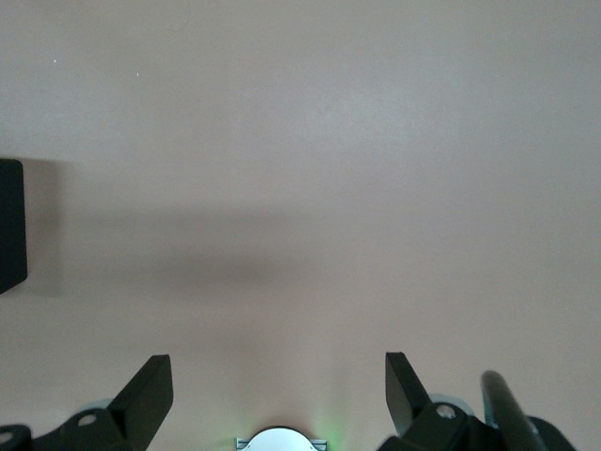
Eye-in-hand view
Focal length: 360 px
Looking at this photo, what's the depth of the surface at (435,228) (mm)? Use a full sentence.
Seen from the camera, the surface at (435,228) lies at a depth of 644 millimeters.

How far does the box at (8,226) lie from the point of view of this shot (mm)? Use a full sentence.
In camera coordinates, the box at (8,226) has a depth of 603 millimeters.

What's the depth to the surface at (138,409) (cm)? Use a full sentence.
From where the picture was taken, the surface at (138,409) is about 11.9 centimeters away.

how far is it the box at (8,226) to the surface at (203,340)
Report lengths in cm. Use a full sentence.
In the real scene, the box at (8,226) and the surface at (203,340) are separated by 38.3 centimeters, point to point.

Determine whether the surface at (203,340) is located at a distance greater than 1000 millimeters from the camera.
No.

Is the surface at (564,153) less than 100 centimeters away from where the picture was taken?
Yes.

